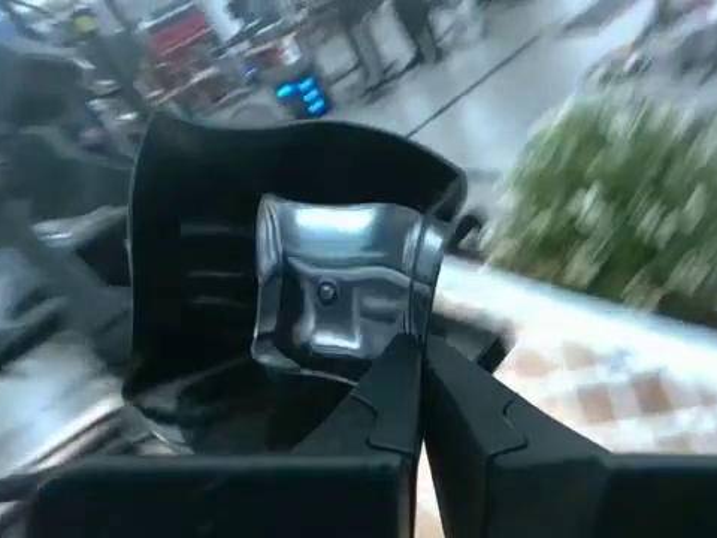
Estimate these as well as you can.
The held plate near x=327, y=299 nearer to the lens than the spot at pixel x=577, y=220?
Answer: yes
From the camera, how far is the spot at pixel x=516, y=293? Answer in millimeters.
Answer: 318 millimeters
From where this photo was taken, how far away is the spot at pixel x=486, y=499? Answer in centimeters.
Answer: 6.1 centimeters
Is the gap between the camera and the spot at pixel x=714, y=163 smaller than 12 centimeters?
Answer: no
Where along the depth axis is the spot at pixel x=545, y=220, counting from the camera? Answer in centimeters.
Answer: 33.5 centimeters
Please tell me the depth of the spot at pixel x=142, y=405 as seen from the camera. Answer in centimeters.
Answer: 13.9 centimeters
